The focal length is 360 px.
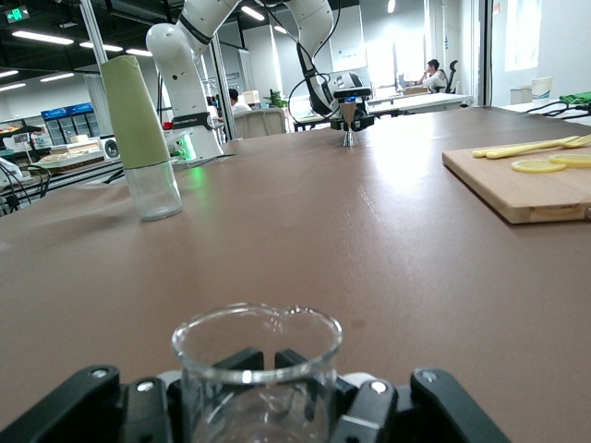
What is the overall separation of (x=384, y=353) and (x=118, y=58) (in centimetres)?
52.7

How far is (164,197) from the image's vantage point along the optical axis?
0.555 metres

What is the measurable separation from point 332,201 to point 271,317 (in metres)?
0.365

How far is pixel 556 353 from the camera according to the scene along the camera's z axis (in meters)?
0.180

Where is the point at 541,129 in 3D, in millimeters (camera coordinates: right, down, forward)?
(538, -206, 782)

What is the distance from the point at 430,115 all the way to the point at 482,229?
1.266 m

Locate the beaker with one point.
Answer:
(258, 369)

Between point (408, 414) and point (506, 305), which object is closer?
point (408, 414)

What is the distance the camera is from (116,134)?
0.520 m

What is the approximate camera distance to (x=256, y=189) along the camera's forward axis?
653mm

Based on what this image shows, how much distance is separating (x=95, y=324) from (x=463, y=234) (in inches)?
12.78

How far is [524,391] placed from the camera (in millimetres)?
162

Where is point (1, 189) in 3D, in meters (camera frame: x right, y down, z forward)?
(-1.109, -0.125, 1.324)

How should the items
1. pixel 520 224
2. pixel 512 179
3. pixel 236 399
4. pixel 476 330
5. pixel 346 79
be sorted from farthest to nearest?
1. pixel 346 79
2. pixel 512 179
3. pixel 520 224
4. pixel 476 330
5. pixel 236 399

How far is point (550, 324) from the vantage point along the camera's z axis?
201 mm

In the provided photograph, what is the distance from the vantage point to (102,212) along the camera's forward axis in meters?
0.658

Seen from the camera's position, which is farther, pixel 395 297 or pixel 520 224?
pixel 520 224

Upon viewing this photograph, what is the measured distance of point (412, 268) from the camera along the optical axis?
0.287 meters
